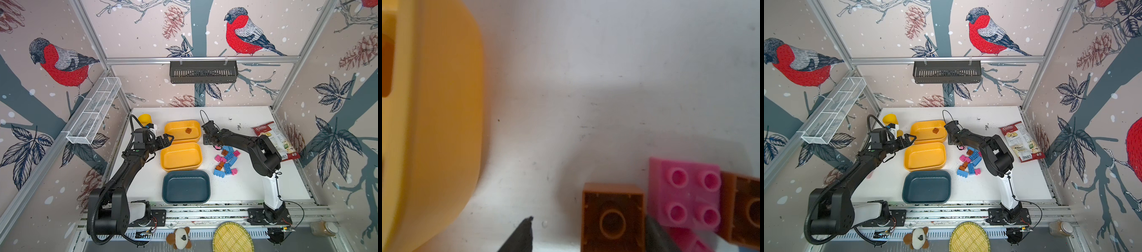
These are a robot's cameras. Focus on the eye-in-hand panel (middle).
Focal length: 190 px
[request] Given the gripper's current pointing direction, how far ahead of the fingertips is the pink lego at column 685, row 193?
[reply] Looking down the gripper's axis, the fingertips are behind the pink lego at column 685, row 193 by 1.1 cm.
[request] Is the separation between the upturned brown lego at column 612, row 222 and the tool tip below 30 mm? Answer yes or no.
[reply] yes
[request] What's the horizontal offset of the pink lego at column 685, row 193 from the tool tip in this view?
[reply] Measured left/right from the fingertips, the pink lego at column 685, row 193 sits 5.0 cm right.
